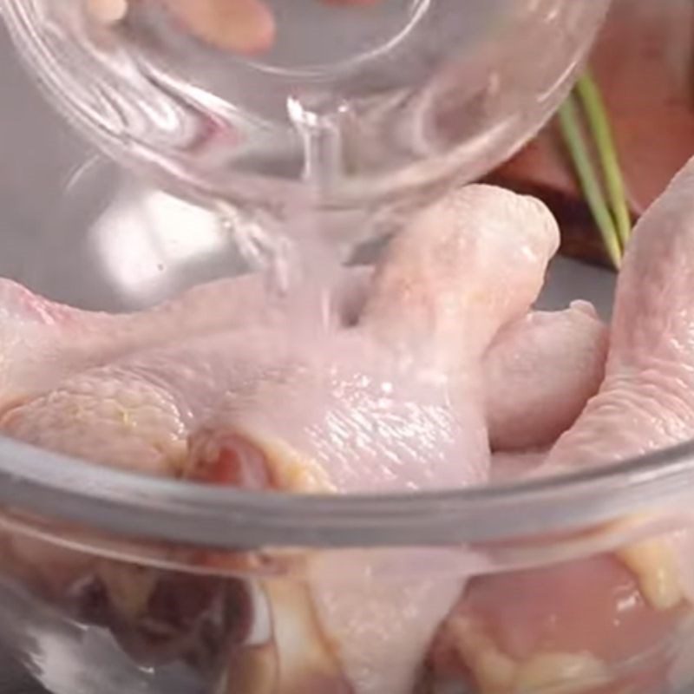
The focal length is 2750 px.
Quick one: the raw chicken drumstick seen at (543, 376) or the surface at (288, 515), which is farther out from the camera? the raw chicken drumstick seen at (543, 376)
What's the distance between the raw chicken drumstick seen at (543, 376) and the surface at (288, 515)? 16.0 cm
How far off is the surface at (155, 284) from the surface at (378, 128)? 8.6 cm
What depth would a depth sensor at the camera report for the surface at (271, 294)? 78.1 cm
